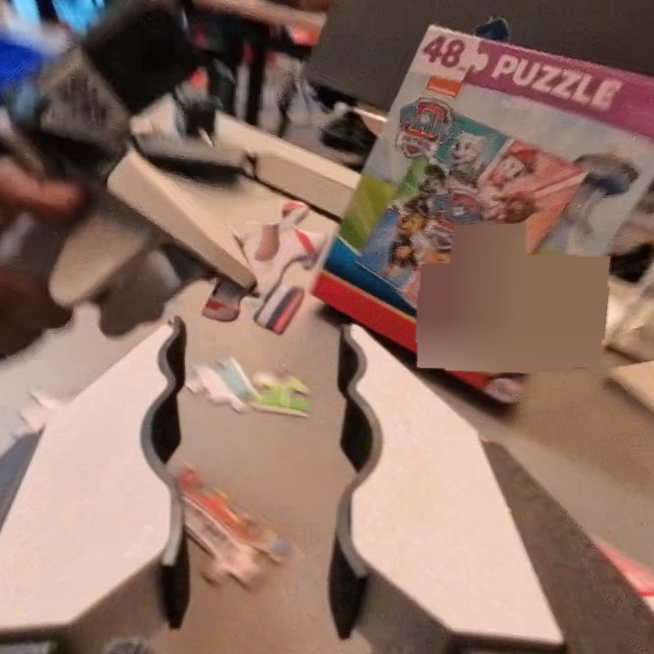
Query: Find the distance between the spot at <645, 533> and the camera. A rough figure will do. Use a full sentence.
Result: From the viewpoint of this photo, the spot at <645, 533> is 32 cm away.
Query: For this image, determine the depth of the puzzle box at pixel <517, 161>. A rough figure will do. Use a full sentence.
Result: The distance between the lens and the puzzle box at pixel <517, 161> is 38 cm.
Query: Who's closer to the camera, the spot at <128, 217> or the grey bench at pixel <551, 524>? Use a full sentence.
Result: In the depth comparison of the spot at <128, 217> and the grey bench at pixel <551, 524>, the closer one is the grey bench at pixel <551, 524>.
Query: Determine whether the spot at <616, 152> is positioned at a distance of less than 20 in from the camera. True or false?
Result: true
